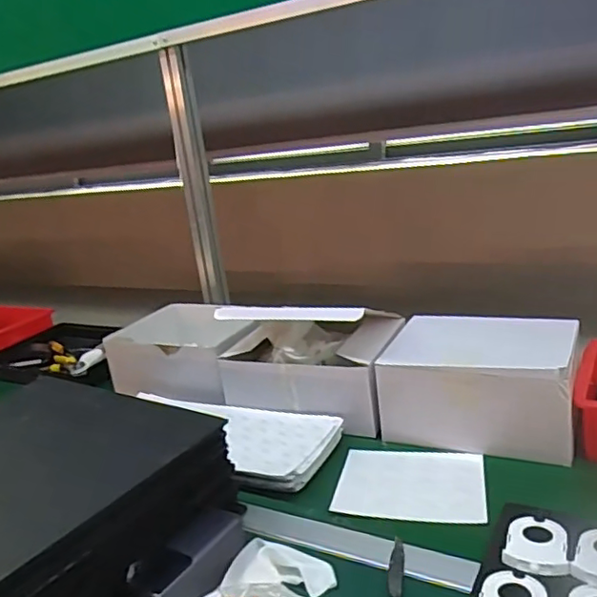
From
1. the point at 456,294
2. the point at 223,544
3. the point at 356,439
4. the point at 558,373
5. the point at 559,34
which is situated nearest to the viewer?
the point at 223,544

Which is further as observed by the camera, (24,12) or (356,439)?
(24,12)

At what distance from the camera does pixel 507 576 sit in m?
0.56

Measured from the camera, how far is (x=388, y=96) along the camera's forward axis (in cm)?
180.6

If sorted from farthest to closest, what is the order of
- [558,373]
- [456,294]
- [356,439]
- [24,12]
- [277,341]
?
1. [456,294]
2. [24,12]
3. [277,341]
4. [356,439]
5. [558,373]

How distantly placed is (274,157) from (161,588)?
1.65 metres

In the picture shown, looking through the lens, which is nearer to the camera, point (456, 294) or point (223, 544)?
point (223, 544)

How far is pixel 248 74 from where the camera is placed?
1714 mm

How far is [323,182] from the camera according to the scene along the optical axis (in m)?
2.07

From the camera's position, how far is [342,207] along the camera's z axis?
2091mm

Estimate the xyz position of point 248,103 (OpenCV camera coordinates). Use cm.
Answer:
(-15.0, -58.4, 178.7)

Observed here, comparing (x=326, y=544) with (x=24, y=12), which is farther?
(x=24, y=12)

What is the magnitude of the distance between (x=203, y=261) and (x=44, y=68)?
1023 mm

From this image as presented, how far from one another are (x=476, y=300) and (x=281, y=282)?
28.31 inches

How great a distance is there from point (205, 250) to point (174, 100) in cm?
29.9

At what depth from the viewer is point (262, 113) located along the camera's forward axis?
1.83 m

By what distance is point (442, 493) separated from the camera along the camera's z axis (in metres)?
0.71

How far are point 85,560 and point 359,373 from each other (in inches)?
16.35

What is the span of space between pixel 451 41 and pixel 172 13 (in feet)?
3.11

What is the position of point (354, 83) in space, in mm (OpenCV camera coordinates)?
(167, -642, 1783)

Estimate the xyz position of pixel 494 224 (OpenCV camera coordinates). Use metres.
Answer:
(0.614, -0.232, 1.872)

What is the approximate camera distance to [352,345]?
0.89m

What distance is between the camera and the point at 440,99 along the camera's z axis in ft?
5.86
